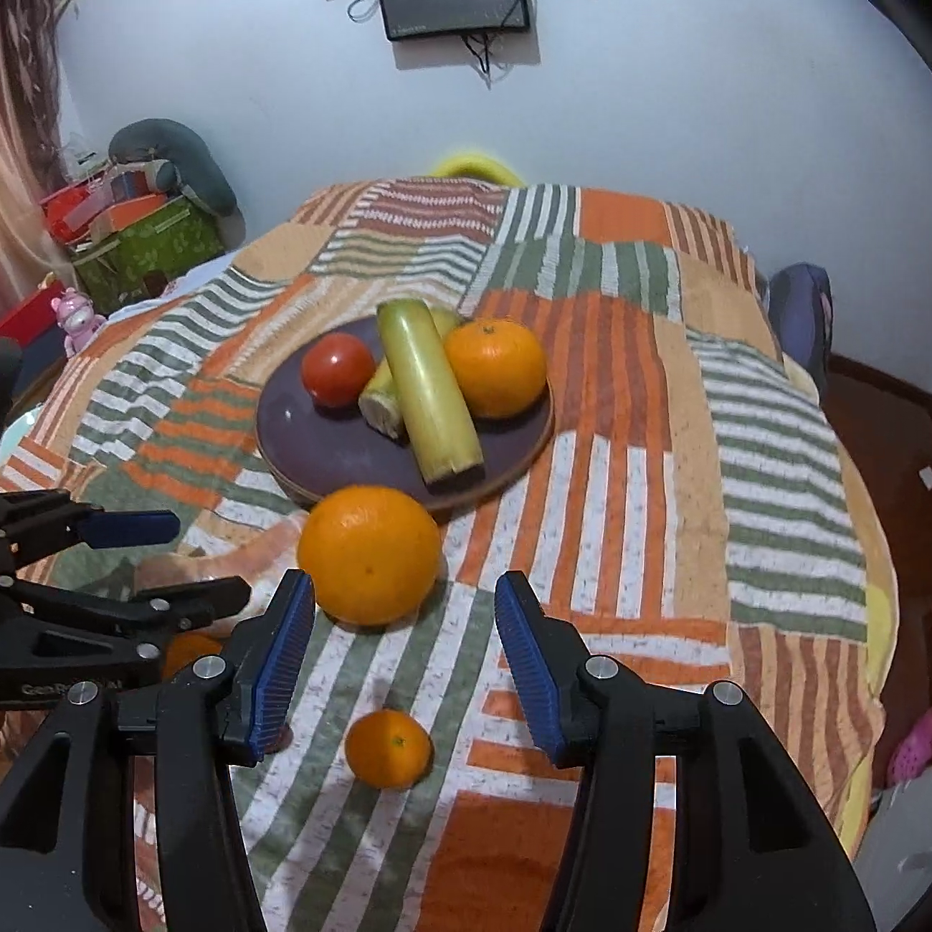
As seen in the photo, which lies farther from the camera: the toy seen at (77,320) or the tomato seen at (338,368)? The toy lies farther out.
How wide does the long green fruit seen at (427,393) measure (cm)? 3.4cm wide.
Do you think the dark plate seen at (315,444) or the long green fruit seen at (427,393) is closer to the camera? The long green fruit is the nearer one.
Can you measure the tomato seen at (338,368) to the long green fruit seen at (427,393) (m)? They're about 0.073m apart.
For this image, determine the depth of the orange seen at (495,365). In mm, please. Its depth is about 241mm.
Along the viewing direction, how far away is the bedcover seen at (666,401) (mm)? Roughly 264mm from the viewpoint.
